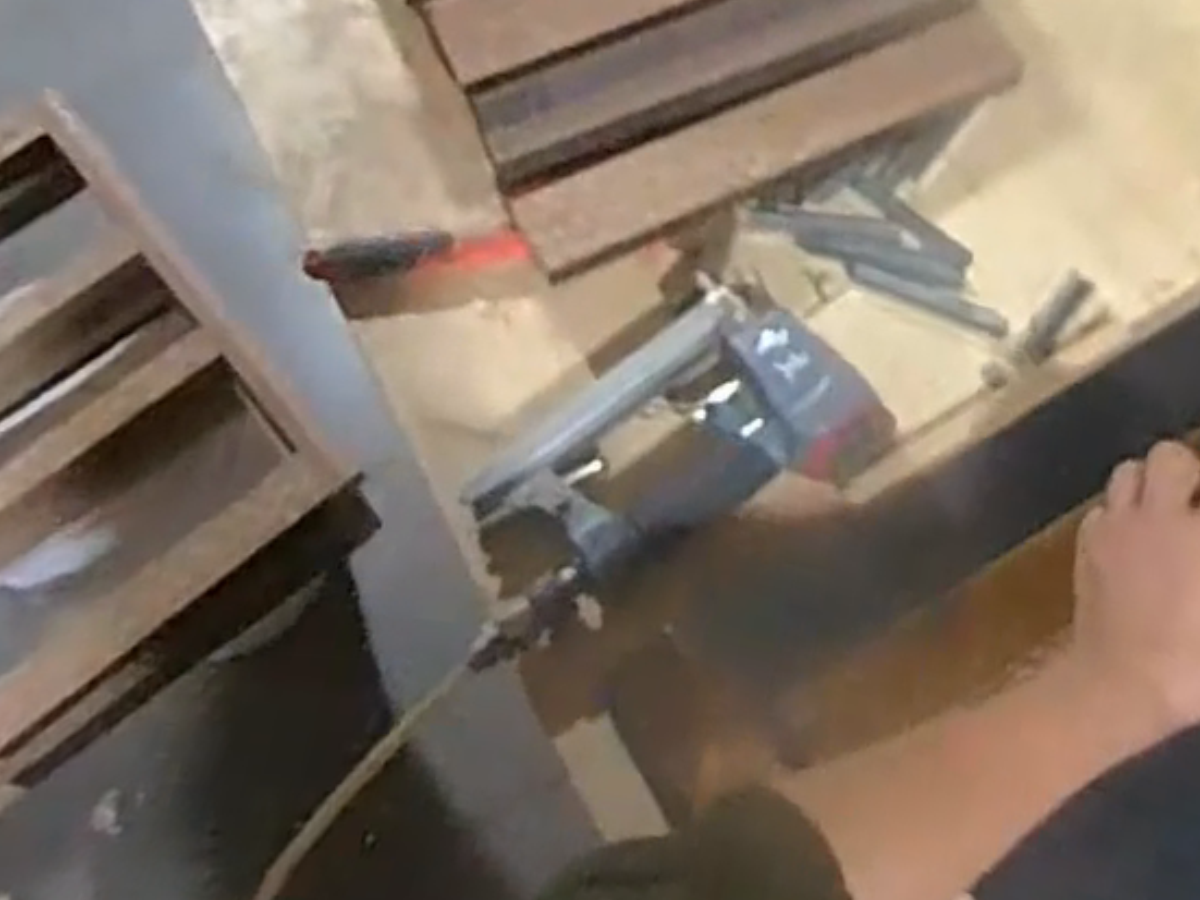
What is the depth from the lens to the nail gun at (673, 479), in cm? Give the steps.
Opposite edges: (473, 657), (892, 432)
Physical span across the line of sight ≈ 24.8 cm
Span in the image = √((892 − 473)² + (657 − 432)²) = 476 px
Focal length ≈ 1380 px
Depth = focal length × physical span / span in the image = 1380 × 24.8 / 476 = 71.9 cm
